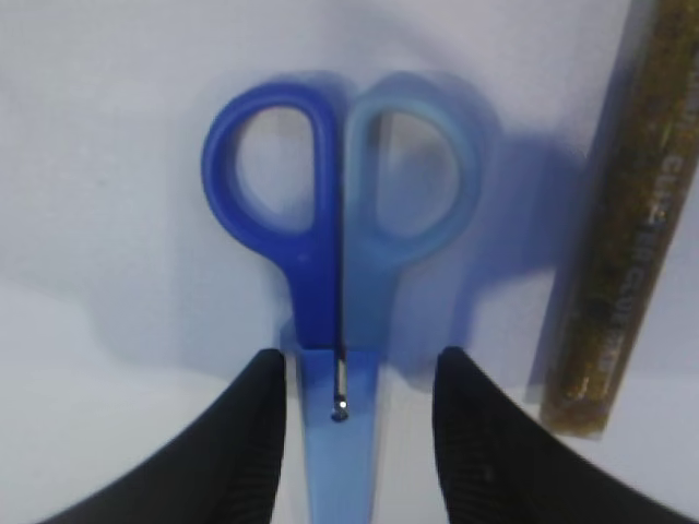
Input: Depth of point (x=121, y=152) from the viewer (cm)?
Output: 10.5
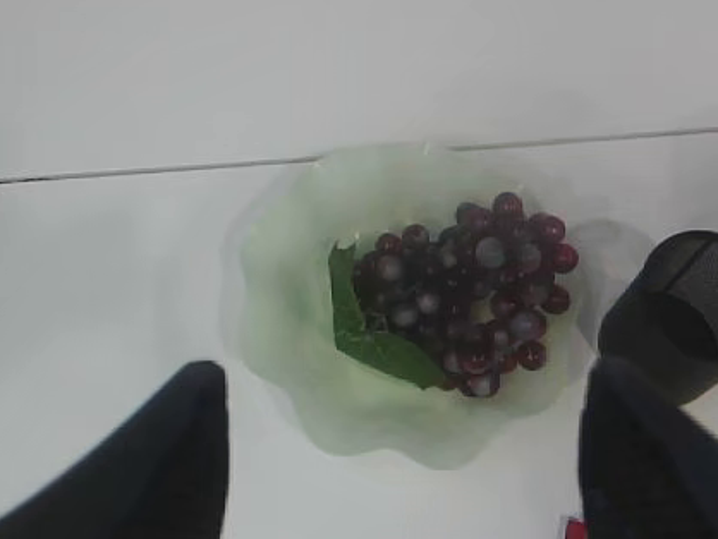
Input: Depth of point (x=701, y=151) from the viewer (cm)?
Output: 64.0
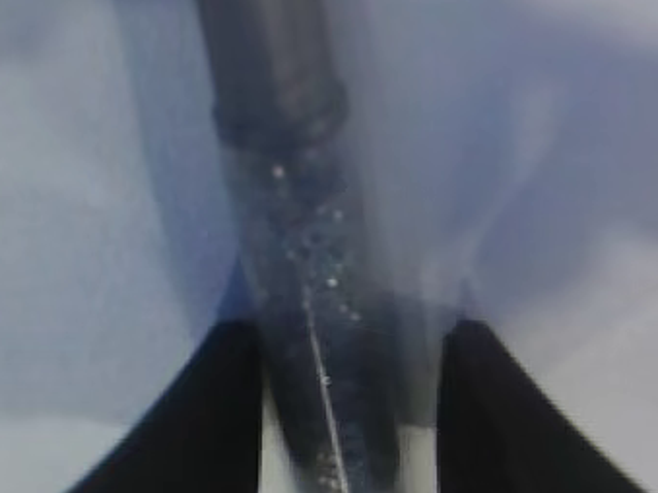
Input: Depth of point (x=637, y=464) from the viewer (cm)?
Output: 13.4
